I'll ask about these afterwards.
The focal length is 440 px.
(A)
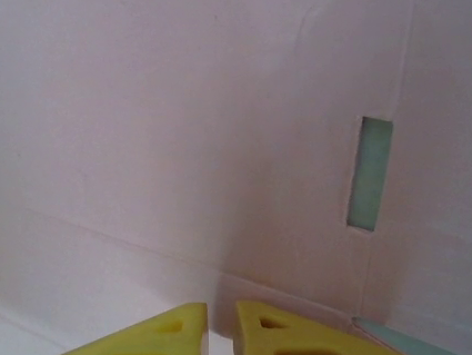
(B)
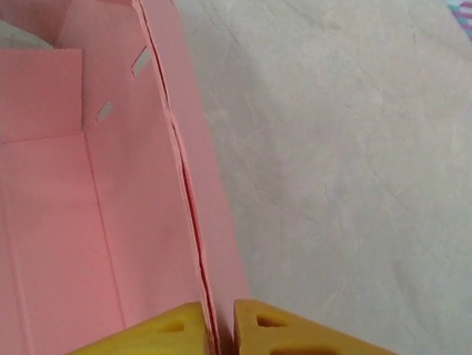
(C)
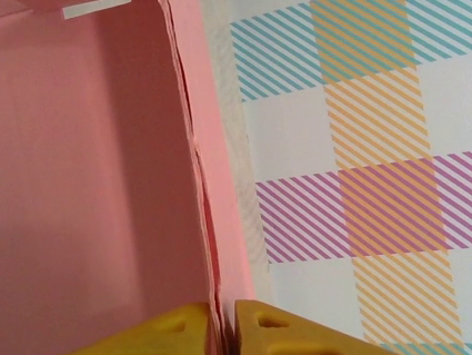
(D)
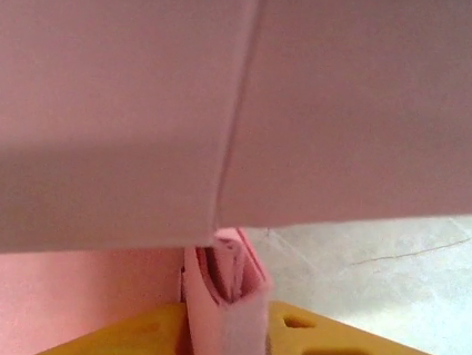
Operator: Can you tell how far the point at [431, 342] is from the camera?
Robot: It's roughly 4.3 in from the lens.
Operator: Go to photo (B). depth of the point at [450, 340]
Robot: It's roughly 10.5 in from the lens.
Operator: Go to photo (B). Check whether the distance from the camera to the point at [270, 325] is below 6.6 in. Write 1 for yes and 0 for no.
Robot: 1
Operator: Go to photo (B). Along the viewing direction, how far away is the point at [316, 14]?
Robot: Roughly 11.4 in.
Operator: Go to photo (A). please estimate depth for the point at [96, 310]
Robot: The depth is 4.5 in.
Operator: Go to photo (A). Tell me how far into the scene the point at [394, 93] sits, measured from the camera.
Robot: Its depth is about 2.7 in.
